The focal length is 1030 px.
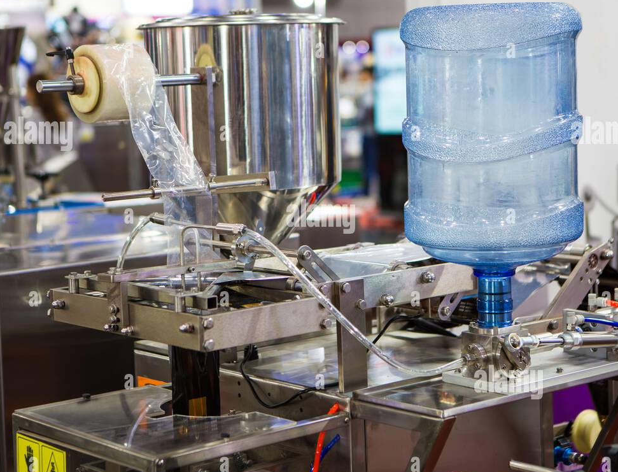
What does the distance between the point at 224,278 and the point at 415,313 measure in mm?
500

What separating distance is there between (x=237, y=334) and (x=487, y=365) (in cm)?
49

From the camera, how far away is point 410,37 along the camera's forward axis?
6.55 ft

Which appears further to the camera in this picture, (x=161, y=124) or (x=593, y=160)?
(x=593, y=160)

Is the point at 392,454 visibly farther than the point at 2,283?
No

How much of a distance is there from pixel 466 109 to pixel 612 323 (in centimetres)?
52

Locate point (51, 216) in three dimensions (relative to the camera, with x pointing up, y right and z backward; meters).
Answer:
(0.07, -0.95, -3.81)

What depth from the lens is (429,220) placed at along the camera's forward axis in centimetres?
198

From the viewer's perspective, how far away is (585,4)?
394 centimetres

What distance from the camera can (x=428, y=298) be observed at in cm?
212

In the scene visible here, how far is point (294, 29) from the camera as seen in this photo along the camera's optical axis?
2.16m

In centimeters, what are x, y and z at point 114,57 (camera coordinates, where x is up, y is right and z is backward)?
(33, -35, -188)

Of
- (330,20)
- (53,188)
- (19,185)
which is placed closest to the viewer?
(330,20)

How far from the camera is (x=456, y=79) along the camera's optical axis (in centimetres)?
191

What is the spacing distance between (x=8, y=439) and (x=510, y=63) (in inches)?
64.4

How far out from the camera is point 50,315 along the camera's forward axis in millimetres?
2081

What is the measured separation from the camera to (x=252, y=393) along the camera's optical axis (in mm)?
2168

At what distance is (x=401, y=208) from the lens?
34.6 feet

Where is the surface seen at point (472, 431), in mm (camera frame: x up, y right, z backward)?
(-400, 335, -2096)

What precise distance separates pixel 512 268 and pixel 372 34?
8.65m

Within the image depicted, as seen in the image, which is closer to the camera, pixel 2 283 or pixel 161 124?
pixel 161 124

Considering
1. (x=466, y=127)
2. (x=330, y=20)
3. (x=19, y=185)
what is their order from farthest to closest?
(x=19, y=185)
(x=330, y=20)
(x=466, y=127)

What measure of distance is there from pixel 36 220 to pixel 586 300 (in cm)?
213
